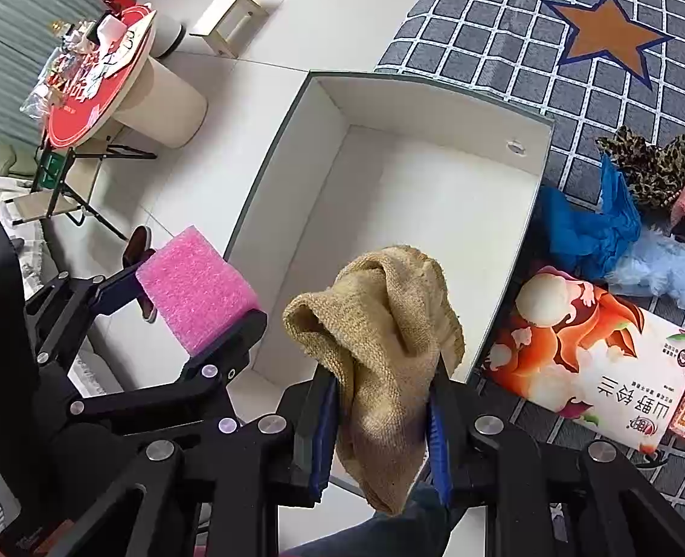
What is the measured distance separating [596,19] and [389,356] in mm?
442

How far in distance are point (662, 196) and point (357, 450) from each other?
0.301 m

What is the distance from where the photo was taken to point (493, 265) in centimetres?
29.6

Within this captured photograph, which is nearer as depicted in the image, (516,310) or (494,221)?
(516,310)

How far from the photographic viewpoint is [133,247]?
52.68 inches

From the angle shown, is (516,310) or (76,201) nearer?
(516,310)

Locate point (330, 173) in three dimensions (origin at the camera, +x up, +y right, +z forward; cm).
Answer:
(10.6, -1.3, 36.9)

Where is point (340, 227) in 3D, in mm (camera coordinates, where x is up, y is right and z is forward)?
(49, -2, 358)

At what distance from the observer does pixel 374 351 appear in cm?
9.8

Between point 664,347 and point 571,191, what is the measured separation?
16.1 cm

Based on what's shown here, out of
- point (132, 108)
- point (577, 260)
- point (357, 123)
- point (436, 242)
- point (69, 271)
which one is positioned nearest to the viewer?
point (577, 260)

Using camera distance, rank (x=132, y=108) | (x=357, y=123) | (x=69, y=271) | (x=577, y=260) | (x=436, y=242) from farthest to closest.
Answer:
(x=69, y=271) > (x=132, y=108) > (x=357, y=123) > (x=436, y=242) > (x=577, y=260)

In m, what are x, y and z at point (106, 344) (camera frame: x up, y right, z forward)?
(-0.308, -1.074, 1.428)

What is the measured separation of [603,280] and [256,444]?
10.56 inches

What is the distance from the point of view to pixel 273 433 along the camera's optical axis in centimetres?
7.8

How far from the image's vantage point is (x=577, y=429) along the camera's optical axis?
0.249m

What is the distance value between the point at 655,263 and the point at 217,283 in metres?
0.300

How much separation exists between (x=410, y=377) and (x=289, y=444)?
0.124ft

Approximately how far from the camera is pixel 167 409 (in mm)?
135

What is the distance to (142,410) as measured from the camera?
130 millimetres

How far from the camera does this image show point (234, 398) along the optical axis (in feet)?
0.977

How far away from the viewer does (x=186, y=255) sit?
0.194 metres

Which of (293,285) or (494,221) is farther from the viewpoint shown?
(293,285)
